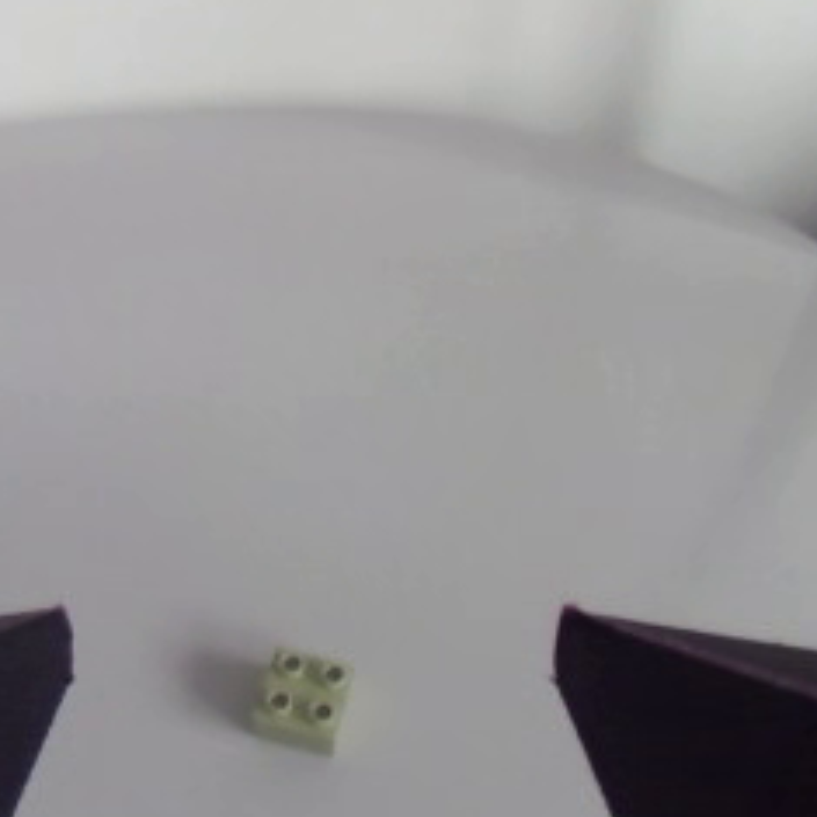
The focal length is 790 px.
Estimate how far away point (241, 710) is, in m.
0.292
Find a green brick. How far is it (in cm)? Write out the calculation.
Pixel: (304, 690)
Opposite edges: (257, 688), (341, 709)
Size in the image = √((341 − 257)² + (709 − 688)²) = 87 px
Actual size ≈ 3.2 cm
Depth = focal length × actual size / size in the image = 790 × 3.2 / 87 = 29.1 cm
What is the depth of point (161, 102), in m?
0.682
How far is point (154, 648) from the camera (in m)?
0.308
